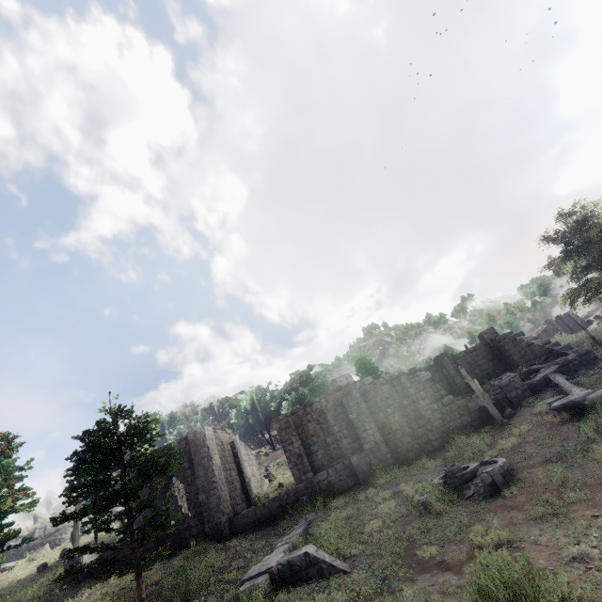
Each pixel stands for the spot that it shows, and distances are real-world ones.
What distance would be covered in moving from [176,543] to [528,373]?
25.7m

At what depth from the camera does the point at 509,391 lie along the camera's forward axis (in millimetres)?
18562

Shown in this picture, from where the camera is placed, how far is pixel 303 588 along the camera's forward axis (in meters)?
8.98

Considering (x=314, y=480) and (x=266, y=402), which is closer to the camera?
(x=314, y=480)

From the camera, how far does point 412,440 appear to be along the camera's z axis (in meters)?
19.1

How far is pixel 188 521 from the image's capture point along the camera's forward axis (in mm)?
19359

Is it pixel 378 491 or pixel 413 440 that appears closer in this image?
pixel 378 491

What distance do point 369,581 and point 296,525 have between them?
913 centimetres

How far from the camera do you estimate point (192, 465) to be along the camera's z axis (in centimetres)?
2080

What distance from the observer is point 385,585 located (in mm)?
7941

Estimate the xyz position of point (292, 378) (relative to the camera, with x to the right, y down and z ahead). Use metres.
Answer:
(-1.92, 16.71, 64.81)

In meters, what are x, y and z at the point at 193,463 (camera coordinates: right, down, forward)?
(-7.36, 11.09, 20.58)

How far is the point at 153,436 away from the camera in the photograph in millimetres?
13367

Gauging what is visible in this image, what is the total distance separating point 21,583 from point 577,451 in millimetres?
42159

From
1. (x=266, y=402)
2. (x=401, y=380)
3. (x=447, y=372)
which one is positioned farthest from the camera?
(x=266, y=402)

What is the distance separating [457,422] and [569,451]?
8.07 m

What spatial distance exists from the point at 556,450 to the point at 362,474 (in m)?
10.6

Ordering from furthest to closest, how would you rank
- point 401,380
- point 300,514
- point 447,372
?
point 447,372, point 401,380, point 300,514

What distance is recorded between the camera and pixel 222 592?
411 inches

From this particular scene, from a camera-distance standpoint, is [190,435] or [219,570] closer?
[219,570]

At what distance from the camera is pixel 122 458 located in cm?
1216

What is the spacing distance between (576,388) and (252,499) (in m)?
22.7

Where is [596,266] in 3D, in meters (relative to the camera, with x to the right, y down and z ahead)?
(19.16, -2.22, 19.50)
